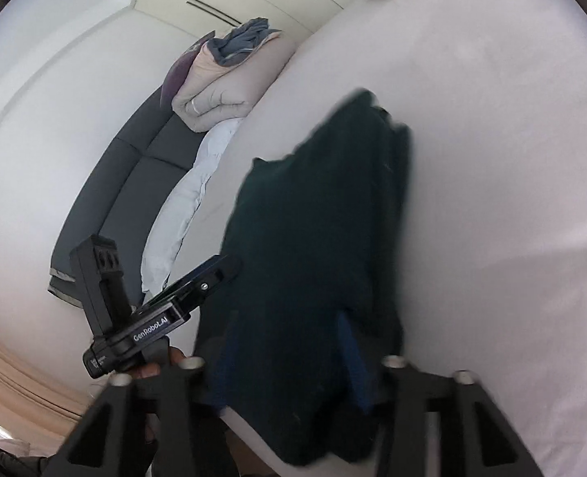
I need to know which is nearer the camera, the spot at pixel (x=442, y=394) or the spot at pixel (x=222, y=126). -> the spot at pixel (x=442, y=394)
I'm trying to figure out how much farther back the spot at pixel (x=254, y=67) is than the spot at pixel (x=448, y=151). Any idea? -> 96 cm
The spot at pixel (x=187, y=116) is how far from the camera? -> 137 cm
